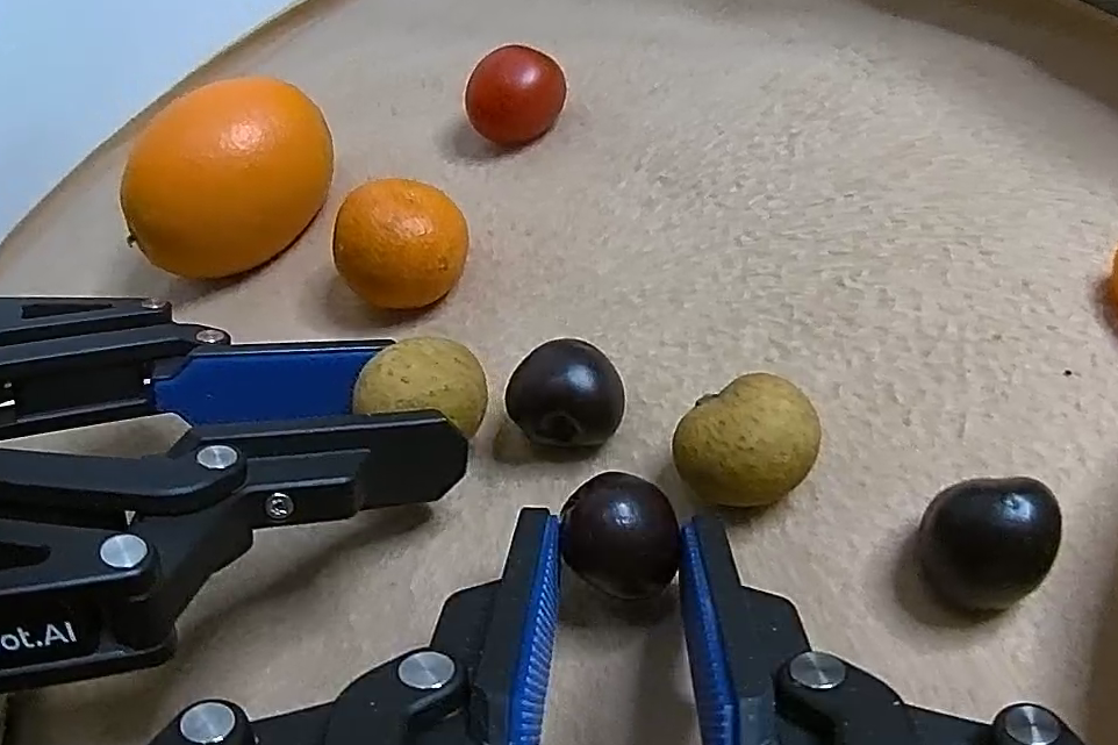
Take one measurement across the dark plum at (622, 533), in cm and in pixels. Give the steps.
Real size ≈ 2.1 cm
Opposite edges: (597, 593), (645, 480)
Size in pixels = √((645 - 597)² + (593 - 480)²) = 123 px
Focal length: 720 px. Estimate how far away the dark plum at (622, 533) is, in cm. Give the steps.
Depth = focal length × real size / size in pixels = 720 × 2.1 / 123 = 12.3 cm
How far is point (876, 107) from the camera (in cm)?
19.5
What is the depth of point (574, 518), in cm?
11.9
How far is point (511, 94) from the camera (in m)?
0.208
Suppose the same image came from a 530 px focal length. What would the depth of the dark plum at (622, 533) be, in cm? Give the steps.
Depth = focal length × real size / size in pixels = 530 × 2.1 / 123 = 9.0 cm
